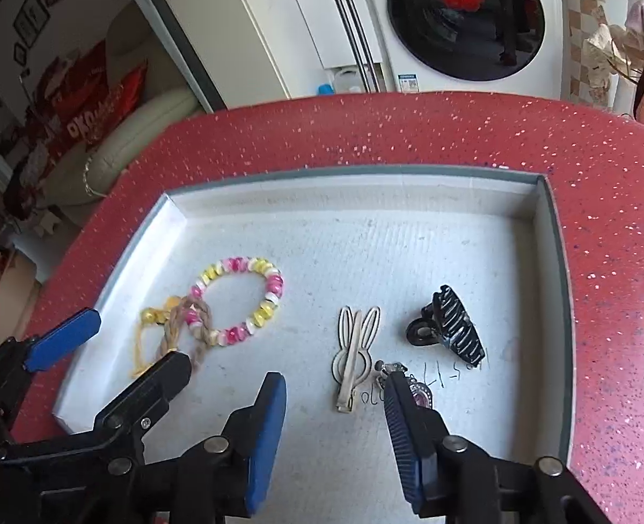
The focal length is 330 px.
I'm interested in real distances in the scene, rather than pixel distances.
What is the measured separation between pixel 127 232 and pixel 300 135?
0.218m

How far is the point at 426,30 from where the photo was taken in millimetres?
836

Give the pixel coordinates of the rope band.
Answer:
(180, 330)

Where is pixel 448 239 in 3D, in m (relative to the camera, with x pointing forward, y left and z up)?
(0.181, -0.073, 0.014)

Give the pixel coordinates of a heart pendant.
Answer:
[420, 389]

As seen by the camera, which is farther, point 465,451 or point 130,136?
point 130,136

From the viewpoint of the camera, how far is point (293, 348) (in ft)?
0.560

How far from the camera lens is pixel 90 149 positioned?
1199mm

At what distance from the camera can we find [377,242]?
0.196 meters

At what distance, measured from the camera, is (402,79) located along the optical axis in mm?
1041

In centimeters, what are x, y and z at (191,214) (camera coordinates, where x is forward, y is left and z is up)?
(27.4, 11.5, 4.4)

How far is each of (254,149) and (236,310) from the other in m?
0.197

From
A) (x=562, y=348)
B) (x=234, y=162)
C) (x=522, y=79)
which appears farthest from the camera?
(x=522, y=79)

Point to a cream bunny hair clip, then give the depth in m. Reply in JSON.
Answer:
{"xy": [355, 356], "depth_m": 0.155}

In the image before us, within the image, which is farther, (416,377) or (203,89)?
(203,89)

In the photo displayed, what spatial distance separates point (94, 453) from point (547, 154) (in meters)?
0.317

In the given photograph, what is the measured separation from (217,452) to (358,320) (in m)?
0.109

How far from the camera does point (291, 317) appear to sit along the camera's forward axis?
18.3 cm

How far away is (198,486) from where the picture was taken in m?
0.057

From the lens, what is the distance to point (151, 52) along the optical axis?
3.696ft

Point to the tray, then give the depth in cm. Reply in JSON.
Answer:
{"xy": [550, 266], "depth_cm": 13.2}
